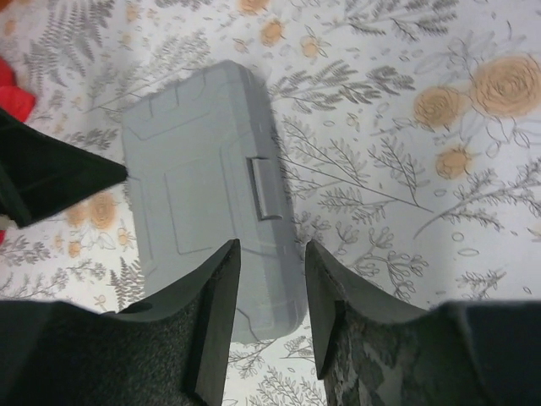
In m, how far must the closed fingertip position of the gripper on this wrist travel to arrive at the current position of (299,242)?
0.105

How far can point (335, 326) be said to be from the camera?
0.079m

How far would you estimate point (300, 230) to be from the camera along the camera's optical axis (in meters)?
0.252

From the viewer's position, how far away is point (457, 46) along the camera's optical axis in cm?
21.5

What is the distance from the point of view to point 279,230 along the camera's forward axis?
0.739 feet

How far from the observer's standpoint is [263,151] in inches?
9.08

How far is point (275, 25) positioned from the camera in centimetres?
26.7

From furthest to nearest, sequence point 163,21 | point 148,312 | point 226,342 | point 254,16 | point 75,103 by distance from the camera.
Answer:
point 75,103 > point 163,21 > point 254,16 > point 226,342 > point 148,312

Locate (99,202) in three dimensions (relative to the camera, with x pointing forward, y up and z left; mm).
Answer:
(339, 4, 179)

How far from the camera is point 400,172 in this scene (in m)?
0.226

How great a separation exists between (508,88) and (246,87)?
0.168 metres

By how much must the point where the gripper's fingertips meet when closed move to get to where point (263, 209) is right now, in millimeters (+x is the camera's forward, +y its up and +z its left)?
(69, 17, 6)

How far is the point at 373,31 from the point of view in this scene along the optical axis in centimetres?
23.6

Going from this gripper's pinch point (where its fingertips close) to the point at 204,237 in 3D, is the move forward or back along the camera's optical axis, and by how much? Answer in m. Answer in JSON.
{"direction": "forward", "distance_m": 0.082}

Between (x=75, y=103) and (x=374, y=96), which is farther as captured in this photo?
(x=75, y=103)

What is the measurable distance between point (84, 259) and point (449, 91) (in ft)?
1.190

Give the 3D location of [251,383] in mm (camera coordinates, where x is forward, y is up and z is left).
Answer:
(264, -142, 18)

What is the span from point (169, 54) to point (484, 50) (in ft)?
0.844

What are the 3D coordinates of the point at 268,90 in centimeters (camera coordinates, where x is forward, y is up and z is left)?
(26.8, 9.5, 0.4)

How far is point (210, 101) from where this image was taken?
0.233 metres

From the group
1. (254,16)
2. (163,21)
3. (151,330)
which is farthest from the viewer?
(163,21)

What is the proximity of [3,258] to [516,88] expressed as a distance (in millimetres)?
536

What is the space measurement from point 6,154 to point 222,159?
0.136 meters

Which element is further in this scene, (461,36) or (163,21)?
(163,21)

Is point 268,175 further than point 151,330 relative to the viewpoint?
Yes

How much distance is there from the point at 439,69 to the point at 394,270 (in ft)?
0.451

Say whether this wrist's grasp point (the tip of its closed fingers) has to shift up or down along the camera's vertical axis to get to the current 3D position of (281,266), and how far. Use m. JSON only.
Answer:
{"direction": "down", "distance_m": 0.021}
